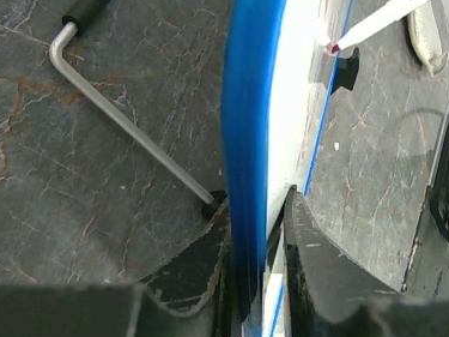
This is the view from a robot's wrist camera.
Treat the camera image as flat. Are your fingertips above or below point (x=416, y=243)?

Above.

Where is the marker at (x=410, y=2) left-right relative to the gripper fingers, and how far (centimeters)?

Right 6.8 cm.

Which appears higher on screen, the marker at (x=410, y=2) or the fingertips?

The marker at (x=410, y=2).

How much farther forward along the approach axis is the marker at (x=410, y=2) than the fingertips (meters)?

Roughly 0.107 m.

